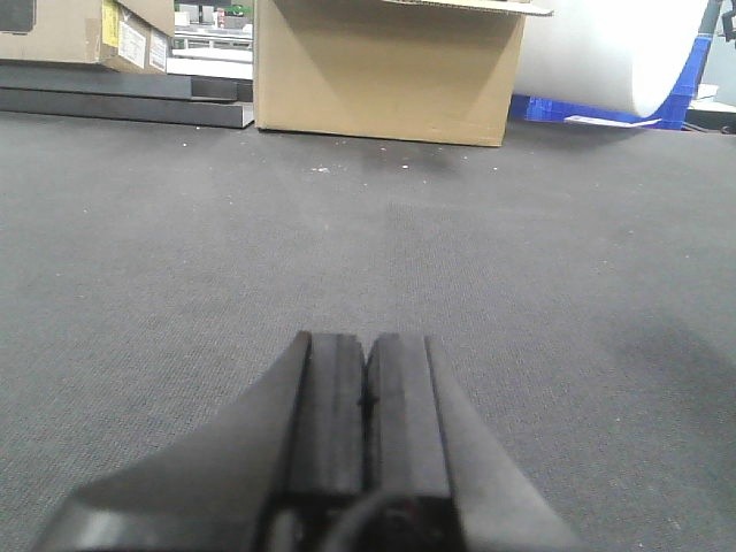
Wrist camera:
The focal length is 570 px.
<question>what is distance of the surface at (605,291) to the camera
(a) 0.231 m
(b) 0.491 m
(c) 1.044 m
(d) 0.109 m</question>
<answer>b</answer>
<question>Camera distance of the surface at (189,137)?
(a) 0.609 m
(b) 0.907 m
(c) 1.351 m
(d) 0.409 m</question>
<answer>b</answer>
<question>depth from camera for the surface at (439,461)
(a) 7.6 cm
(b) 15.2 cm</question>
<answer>a</answer>
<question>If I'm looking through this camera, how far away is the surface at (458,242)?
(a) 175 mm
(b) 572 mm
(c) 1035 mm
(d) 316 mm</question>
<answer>b</answer>
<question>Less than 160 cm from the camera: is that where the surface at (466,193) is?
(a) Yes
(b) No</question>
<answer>a</answer>
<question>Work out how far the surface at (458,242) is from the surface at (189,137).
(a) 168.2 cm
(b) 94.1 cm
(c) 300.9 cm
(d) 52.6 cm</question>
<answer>d</answer>
